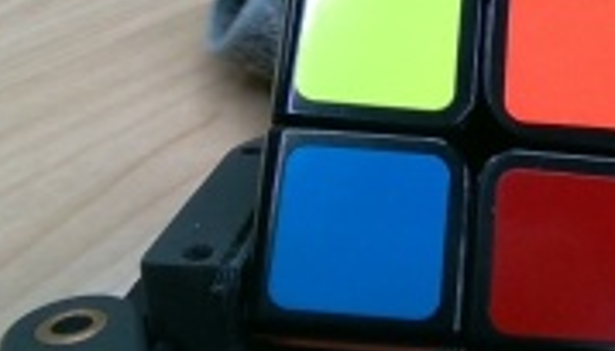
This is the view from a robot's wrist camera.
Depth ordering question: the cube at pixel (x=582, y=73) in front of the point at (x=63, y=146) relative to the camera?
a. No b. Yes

b.

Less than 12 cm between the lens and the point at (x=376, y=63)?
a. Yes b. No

a.

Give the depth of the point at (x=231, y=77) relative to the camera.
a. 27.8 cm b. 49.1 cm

a.

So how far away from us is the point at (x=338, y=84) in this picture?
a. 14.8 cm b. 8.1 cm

b.

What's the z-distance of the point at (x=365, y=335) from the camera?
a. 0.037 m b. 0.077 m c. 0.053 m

b.

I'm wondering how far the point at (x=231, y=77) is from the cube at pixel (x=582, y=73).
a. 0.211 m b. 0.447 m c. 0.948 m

a.

